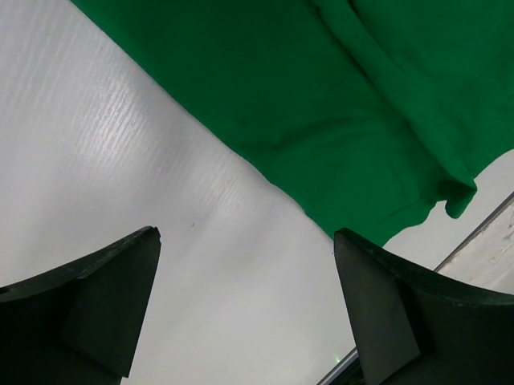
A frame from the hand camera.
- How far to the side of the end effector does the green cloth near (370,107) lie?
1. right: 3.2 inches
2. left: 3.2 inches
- 1
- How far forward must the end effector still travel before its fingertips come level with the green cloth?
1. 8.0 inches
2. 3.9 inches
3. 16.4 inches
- 2
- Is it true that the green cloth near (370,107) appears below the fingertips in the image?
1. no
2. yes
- 1
